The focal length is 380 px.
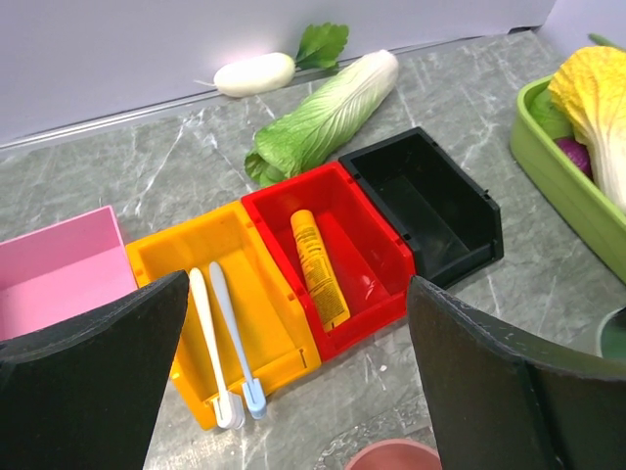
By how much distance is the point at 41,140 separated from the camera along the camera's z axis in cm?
53.8

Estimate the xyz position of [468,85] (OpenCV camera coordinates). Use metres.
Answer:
(0.264, -0.256, 0.643)

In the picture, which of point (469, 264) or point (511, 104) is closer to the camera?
point (469, 264)

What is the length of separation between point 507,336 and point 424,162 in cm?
41.8

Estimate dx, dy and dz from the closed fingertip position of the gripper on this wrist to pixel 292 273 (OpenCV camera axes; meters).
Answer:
(-0.012, 0.016, 0.207)

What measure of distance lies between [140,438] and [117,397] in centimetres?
2.2

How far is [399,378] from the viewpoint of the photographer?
387 mm

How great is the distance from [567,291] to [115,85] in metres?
0.662

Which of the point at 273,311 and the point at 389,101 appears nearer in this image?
the point at 273,311

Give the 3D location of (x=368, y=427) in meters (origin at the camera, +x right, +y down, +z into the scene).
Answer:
(0.054, 0.180, 0.362)

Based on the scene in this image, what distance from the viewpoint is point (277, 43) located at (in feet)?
1.973

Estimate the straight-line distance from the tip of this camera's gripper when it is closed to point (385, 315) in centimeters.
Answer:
25.3

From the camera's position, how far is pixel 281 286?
350 mm

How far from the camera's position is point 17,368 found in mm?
64

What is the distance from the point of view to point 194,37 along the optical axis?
0.542m

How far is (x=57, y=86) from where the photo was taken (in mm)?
519

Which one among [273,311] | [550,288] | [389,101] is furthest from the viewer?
[389,101]

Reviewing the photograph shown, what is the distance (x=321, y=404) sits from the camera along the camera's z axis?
371 millimetres

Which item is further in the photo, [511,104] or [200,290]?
[511,104]

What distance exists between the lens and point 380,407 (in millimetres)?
372

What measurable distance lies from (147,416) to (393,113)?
0.571 meters

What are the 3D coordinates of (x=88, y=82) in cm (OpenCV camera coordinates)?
(-31.4, -21.8, 53.3)

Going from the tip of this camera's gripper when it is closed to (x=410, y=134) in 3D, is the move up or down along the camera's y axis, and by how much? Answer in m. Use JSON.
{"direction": "up", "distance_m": 0.142}

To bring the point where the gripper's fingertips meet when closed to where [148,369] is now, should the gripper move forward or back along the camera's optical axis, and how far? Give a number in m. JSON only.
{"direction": "back", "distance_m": 0.036}

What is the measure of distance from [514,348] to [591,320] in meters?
0.451

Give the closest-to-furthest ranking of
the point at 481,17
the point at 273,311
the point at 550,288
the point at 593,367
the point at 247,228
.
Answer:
the point at 593,367 → the point at 247,228 → the point at 273,311 → the point at 550,288 → the point at 481,17

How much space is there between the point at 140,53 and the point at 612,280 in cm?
68.2
